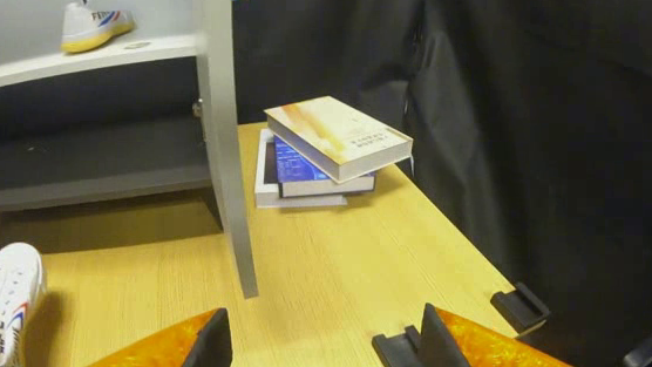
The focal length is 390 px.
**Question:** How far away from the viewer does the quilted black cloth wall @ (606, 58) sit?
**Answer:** Around 51.2 cm.

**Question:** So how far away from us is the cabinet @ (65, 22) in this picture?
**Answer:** Depth: 35.3 cm.

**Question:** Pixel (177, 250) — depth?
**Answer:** About 54.3 cm.

